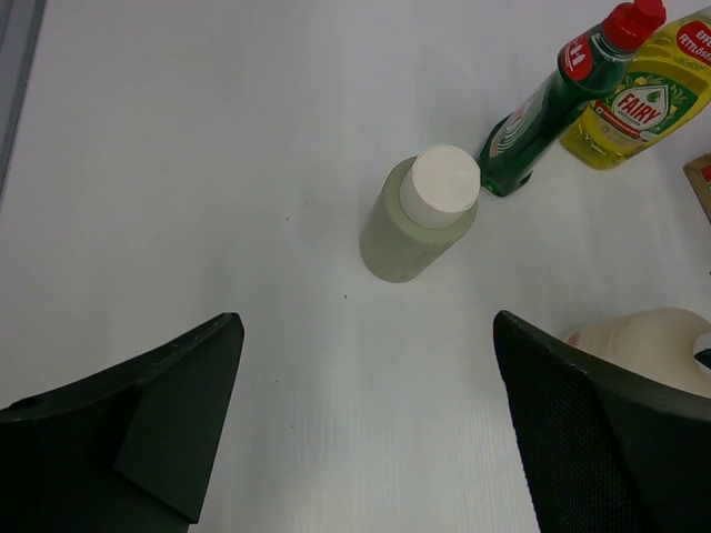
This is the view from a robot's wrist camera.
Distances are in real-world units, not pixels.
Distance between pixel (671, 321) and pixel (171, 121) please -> 45.7cm.
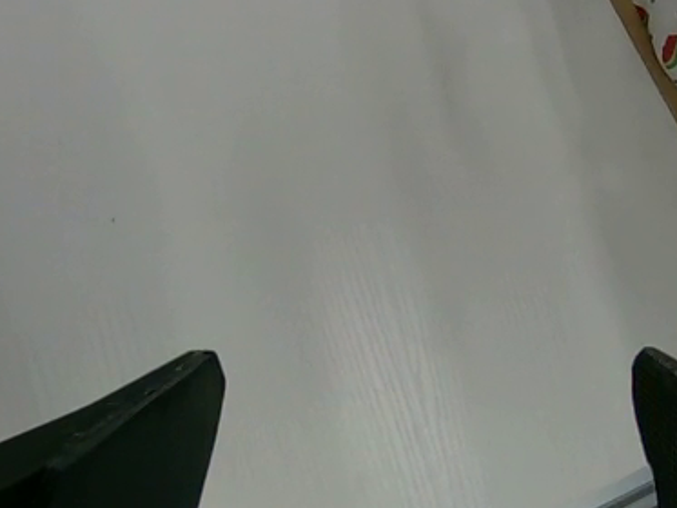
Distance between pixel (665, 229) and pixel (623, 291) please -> 5.9cm.
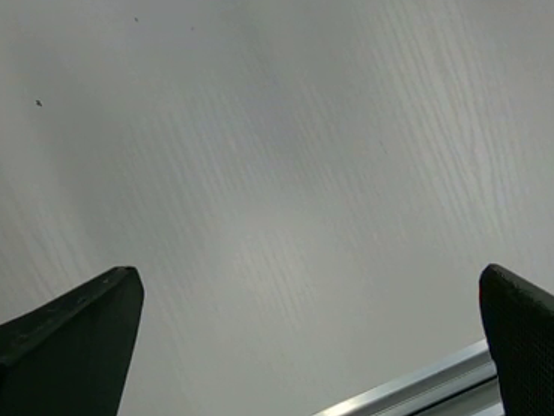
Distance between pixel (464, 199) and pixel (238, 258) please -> 12.3cm.
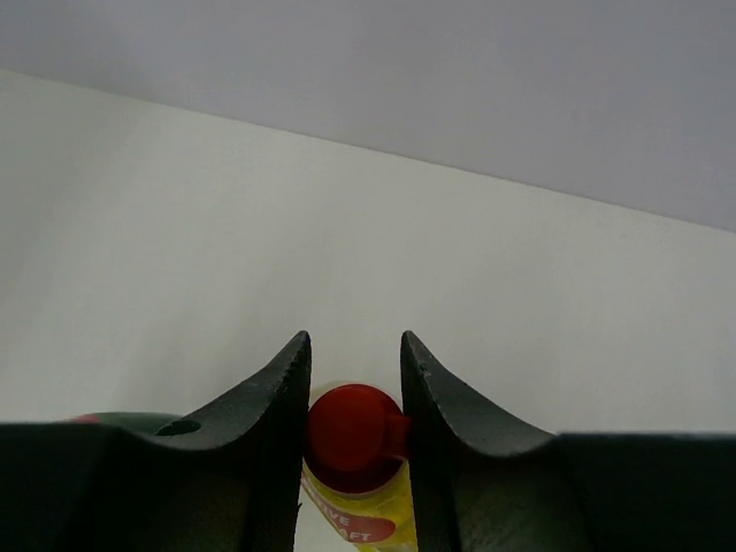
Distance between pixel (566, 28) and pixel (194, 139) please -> 35.5cm.
